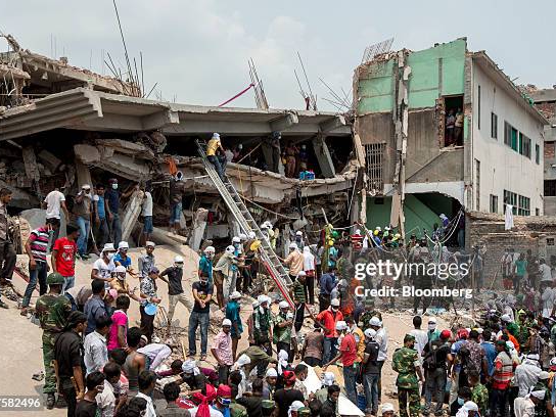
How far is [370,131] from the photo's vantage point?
78.3 ft

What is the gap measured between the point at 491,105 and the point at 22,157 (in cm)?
1724

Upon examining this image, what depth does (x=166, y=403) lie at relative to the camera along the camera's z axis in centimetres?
715

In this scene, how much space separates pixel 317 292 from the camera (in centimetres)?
1669

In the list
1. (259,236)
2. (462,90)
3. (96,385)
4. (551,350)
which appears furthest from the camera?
(462,90)

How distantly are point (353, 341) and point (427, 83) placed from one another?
15.1 metres

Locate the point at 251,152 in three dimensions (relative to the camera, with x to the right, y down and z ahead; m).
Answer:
(-0.78, -1.67, 19.89)

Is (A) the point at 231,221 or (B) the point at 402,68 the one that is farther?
(B) the point at 402,68

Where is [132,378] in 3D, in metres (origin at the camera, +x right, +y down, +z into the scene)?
(-1.61, 1.89, 7.36)

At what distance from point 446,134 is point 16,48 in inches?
561

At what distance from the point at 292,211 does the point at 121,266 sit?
10.8m

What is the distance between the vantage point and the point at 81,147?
557 inches

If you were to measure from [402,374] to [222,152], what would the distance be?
9.16m

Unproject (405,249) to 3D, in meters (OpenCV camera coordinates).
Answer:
(3.29, 1.07, 17.07)

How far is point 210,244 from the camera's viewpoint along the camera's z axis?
673 inches

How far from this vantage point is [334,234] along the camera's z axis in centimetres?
1914

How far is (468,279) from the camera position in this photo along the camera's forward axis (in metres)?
16.2

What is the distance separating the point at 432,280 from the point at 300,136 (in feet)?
24.9

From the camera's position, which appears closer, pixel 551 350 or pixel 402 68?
pixel 551 350

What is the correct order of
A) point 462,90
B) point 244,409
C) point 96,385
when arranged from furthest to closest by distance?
point 462,90
point 244,409
point 96,385

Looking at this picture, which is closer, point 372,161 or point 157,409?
point 157,409

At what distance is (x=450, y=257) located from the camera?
16.4m

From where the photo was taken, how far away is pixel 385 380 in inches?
488
